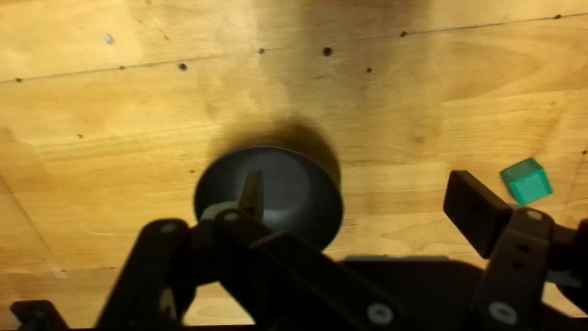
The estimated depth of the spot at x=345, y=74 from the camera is 0.374 metres.
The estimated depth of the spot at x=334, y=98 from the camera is 0.387 metres.
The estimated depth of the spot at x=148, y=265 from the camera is 0.089 metres.
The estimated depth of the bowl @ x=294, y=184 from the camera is 0.437 metres.
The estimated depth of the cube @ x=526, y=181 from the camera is 0.398 metres.
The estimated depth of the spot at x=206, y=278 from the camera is 0.115 metres.
